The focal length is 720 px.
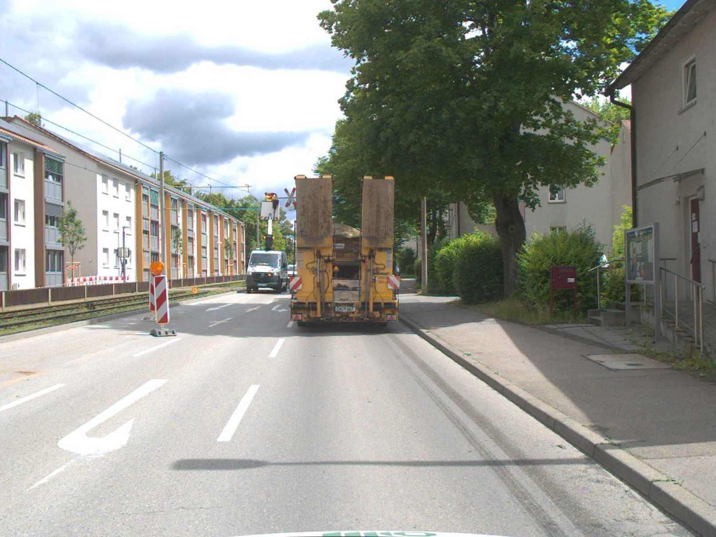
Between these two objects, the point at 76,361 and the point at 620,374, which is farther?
the point at 76,361

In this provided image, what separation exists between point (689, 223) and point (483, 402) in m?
9.84

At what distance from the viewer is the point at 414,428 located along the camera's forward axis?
6878mm

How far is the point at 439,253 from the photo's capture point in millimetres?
34786

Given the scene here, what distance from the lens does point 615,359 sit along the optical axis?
10765mm

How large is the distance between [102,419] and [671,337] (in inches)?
374

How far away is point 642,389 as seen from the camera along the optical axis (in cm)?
827

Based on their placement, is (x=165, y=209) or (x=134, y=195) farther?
(x=165, y=209)

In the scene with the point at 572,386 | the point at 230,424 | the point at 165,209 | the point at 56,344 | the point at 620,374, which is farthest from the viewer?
the point at 165,209

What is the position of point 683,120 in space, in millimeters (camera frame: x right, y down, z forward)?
(7148, -3109, 16014)

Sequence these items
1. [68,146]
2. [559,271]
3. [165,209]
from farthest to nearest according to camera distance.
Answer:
[165,209], [68,146], [559,271]

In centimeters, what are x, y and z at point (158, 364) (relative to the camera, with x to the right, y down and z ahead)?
(-319, 146, 1146)

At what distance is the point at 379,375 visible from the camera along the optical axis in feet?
33.7

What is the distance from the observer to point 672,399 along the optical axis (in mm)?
7684

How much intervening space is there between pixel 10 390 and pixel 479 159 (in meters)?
15.0

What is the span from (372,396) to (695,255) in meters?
10.2

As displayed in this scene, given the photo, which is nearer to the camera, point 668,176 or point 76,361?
point 76,361

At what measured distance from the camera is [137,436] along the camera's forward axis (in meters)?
6.54

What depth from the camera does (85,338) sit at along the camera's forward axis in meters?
15.6

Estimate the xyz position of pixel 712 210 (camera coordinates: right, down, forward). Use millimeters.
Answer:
(7034, -1100, 14501)

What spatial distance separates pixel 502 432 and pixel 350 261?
2071cm

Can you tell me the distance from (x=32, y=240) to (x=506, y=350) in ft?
118

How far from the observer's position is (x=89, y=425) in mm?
6897
